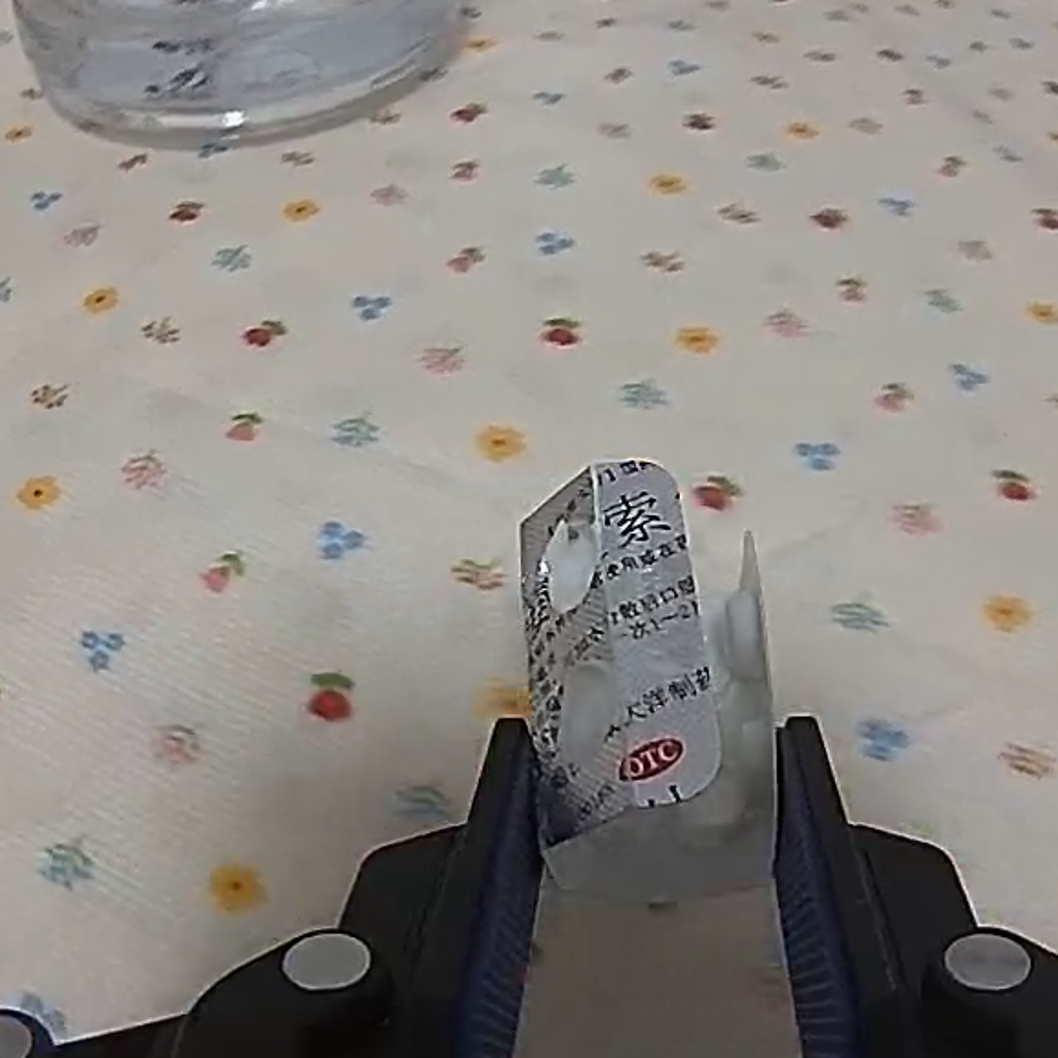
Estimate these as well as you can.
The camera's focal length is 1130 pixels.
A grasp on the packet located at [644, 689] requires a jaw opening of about 1.0 inches.
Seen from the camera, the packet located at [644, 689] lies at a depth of 4.3 inches.
